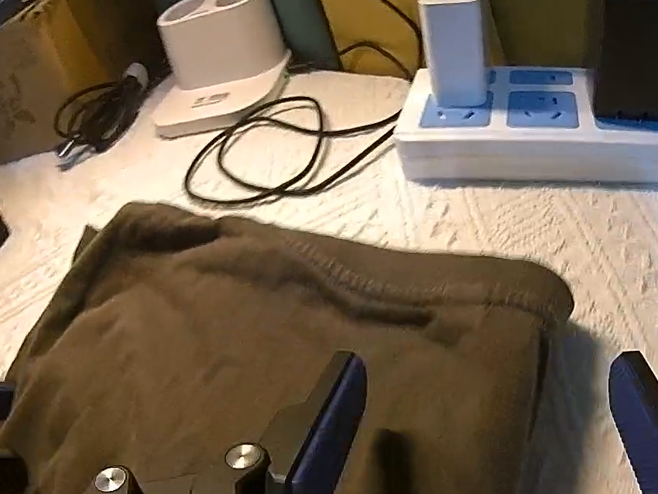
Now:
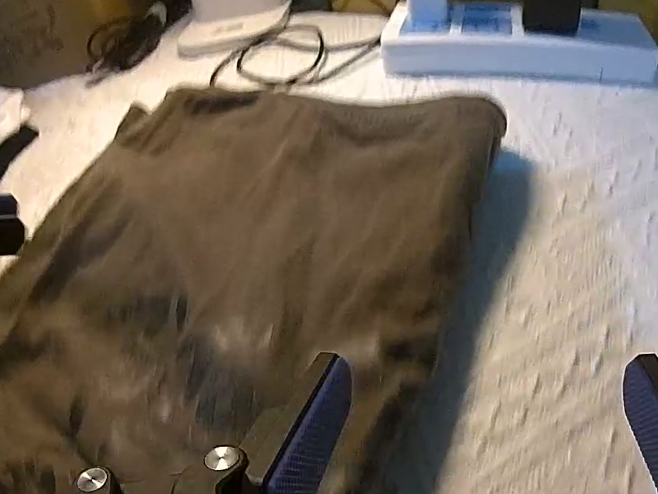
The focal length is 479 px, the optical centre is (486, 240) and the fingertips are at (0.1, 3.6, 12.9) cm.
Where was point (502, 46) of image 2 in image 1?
[564, 144]
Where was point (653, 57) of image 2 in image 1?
out of view
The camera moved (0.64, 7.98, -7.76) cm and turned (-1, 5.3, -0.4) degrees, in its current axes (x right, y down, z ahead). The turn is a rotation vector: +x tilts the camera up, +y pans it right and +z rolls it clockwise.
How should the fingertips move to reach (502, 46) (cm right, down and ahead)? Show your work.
Same point in image 1: (564, 144)
Lens distortion: too large to triangulate
Depth by eye ≈ 29.4 cm
Right of the camera ≈ 1.0 cm
Down from the camera ≈ -12.7 cm
Offset = (right, down, depth) − fingertips = (1.0, -12.7, 29.4) − (0.1, 3.6, 12.9) = (0.9, -16.3, 16.5) cm
Between the fingers? no
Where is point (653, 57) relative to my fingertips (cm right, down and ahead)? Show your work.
Same point in image 1: out of view, so can't triangulate
Depth by eye ≈ 29.5 cm
Right of the camera ≈ 11.4 cm
Down from the camera ≈ -12.5 cm
Offset = (right, down, depth) − fingertips = (11.4, -12.5, 29.5) − (0.1, 3.6, 12.9) = (11.3, -16.1, 16.6) cm
Between the fingers? no
